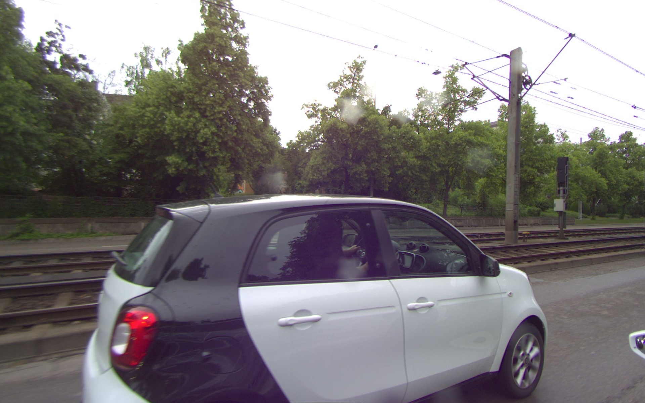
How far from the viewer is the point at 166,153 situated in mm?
16732

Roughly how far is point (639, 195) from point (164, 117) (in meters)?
59.8

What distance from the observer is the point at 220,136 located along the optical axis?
57.0 feet

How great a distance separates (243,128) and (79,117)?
9.88 metres

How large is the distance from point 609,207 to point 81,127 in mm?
72694

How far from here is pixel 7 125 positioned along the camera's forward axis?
533 inches

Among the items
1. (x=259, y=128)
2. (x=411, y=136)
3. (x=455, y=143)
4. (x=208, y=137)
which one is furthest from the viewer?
(x=455, y=143)

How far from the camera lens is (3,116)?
1344 cm

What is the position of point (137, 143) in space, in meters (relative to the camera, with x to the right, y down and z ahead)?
(-11.49, -3.54, 20.29)

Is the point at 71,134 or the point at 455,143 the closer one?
the point at 71,134

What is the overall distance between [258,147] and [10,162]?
1248 centimetres

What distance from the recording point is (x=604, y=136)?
1656 inches

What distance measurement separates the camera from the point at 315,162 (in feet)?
69.2

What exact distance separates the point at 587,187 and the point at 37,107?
48.1 m

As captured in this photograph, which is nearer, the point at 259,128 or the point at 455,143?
the point at 259,128

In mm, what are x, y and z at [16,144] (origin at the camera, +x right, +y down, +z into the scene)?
(-14294, -2632, 15351)

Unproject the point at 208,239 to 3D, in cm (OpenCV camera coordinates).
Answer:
(-80, 24, 229)

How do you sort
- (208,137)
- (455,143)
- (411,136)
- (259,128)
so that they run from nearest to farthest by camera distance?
(208,137)
(259,128)
(411,136)
(455,143)

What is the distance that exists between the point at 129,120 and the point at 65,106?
3.02 meters

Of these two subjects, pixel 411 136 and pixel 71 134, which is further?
pixel 411 136

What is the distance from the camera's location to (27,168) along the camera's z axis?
21.0 meters

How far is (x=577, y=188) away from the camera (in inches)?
1440

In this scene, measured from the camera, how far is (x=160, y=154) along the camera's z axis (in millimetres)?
18594
